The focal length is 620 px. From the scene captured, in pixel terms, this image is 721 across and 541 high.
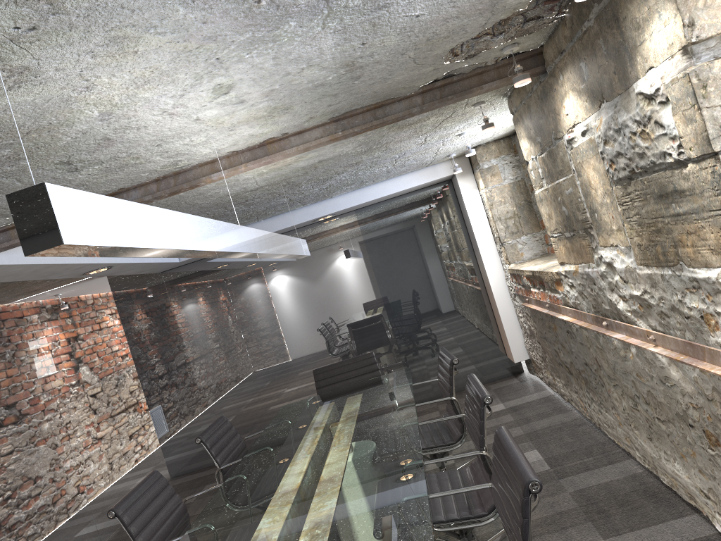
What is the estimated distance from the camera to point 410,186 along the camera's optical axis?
5731mm

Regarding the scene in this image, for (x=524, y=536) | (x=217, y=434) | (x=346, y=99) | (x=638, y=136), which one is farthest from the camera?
(x=217, y=434)

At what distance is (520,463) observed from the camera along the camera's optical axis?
1.60 m

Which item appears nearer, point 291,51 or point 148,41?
point 148,41

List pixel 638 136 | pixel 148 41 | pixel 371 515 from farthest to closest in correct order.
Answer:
pixel 638 136
pixel 371 515
pixel 148 41

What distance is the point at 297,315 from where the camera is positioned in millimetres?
6225

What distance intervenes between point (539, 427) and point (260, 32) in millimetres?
3526

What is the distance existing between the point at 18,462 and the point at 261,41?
3.70 meters

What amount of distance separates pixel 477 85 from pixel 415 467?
1.77 meters

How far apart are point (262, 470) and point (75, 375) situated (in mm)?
3103

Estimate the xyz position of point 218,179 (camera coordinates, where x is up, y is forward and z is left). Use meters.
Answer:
(0.44, 3.04, 0.69)

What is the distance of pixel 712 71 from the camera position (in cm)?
168

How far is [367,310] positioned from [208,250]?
171 inches

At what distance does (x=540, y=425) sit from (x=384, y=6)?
341 cm

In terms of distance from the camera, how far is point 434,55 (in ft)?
8.06

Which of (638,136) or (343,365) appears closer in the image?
(638,136)

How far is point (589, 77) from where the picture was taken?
2.39 m

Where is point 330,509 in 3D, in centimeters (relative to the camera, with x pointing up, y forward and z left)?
(-79, 206, 10)

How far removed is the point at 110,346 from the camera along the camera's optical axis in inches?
235

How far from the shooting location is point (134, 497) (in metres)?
2.59

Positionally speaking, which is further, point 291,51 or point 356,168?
point 356,168

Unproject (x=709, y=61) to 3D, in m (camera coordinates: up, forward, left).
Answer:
(0.57, 1.69, -0.94)

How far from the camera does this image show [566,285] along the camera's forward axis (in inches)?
144
